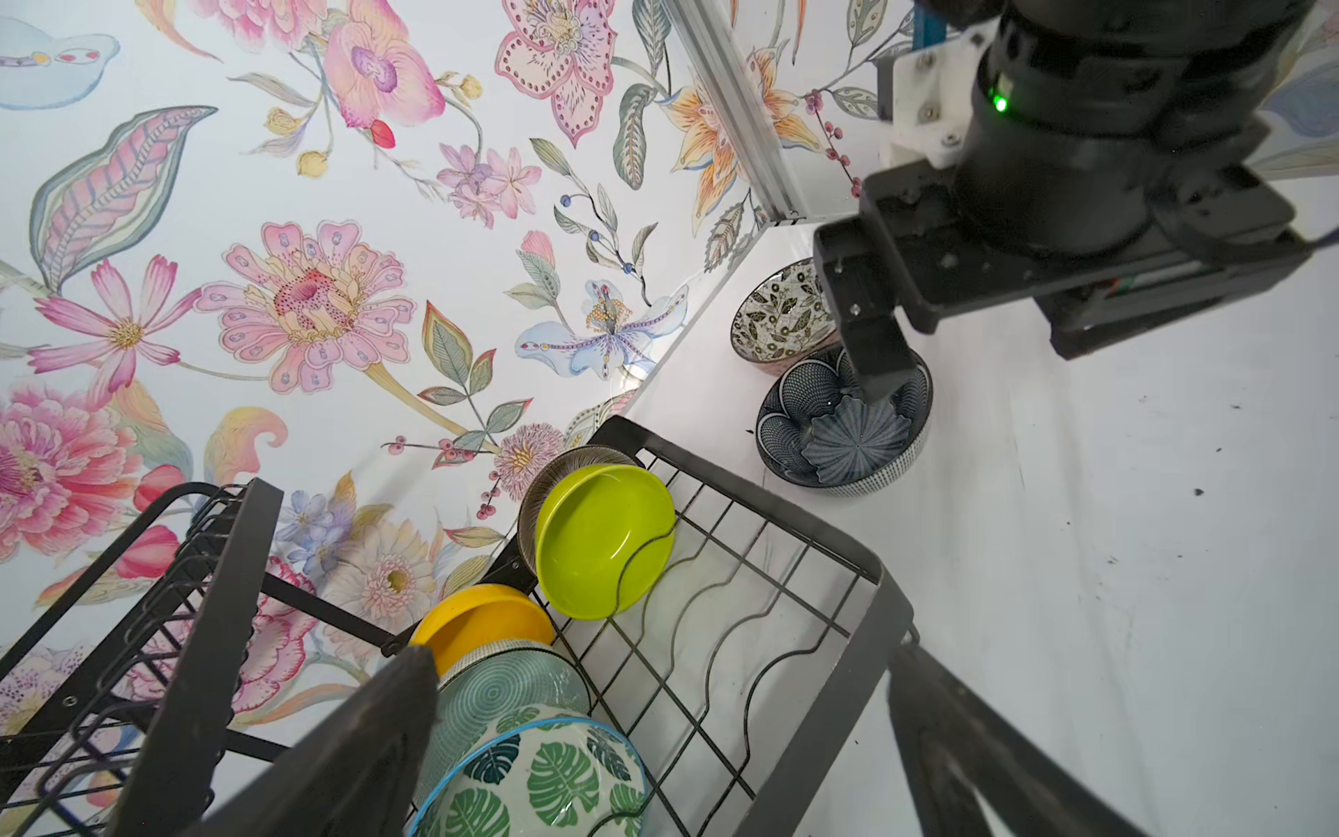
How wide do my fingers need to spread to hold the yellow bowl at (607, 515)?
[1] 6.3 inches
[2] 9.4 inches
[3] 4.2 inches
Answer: 3
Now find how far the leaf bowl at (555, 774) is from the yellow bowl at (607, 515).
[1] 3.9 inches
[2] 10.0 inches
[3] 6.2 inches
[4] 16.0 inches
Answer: 3
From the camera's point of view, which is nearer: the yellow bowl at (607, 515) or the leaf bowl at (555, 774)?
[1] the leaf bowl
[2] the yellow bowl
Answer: 1
